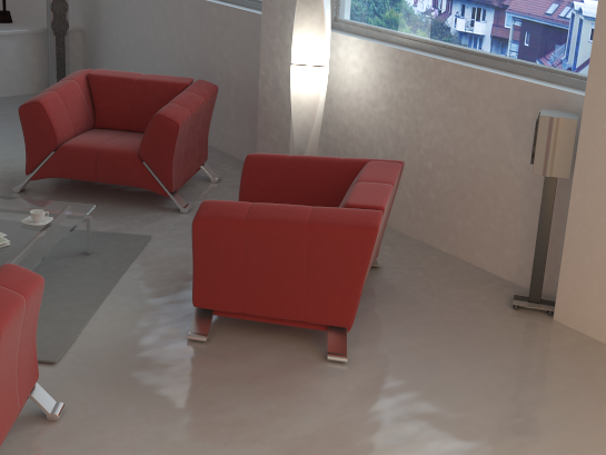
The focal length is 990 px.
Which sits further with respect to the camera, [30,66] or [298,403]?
[30,66]

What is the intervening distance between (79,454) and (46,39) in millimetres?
6384

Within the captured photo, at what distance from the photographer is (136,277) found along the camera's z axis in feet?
18.6

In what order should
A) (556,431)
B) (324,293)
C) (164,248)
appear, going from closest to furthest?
1. (556,431)
2. (324,293)
3. (164,248)

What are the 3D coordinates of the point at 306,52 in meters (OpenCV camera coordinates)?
(0.02, -1.13, 6.32)

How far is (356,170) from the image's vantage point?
555 centimetres

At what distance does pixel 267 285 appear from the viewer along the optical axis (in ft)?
16.1

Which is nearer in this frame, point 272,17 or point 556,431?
point 556,431

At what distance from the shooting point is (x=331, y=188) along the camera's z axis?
5567 mm

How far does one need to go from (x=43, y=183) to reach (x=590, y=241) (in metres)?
3.94

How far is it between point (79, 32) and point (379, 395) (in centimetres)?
638

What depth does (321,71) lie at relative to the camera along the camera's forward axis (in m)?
6.35

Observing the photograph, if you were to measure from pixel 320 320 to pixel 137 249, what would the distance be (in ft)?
5.27

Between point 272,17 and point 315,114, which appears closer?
point 315,114

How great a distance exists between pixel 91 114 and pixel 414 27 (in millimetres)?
2493

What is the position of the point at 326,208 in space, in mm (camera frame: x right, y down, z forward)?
(113, -92, 4779)

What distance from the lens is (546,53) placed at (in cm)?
552

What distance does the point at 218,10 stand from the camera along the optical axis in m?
7.79

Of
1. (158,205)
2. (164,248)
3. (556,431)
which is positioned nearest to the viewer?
(556,431)

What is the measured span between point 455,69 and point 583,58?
838 mm

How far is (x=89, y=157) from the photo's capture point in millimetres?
6648

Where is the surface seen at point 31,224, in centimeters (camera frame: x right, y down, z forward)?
(-151, -2, 550)

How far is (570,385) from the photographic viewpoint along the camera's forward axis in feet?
15.6
